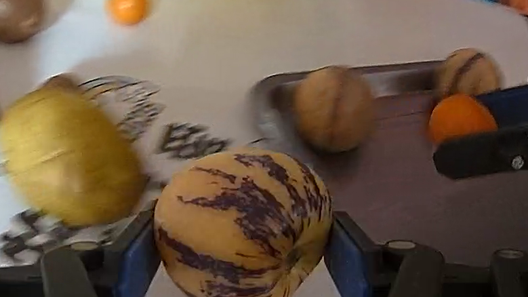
Which way could the tan ball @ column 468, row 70 slide in the image and risk hitting the striped yellow-and-purple melon, left or right?
A: left B: right
A

If someone said the striped yellow-and-purple melon is nearer the camera than the tan ball, would they be wrong or right?
A: right B: wrong
A

If the rule is 'grab the striped yellow-and-purple melon unless it is closer to the camera than the tan ball', should the striped yellow-and-purple melon be grabbed?
A: yes B: no
B

Suppose the image is rotated so its left edge becomes the top edge. Would the striped yellow-and-purple melon be below or above the tan ball?
A: above B: below
A

If the screen darkens row by row starting at the top, which of the small brown fruit @ column 333, row 101 or the striped yellow-and-purple melon goes dark first?
A: the striped yellow-and-purple melon B: the small brown fruit
B

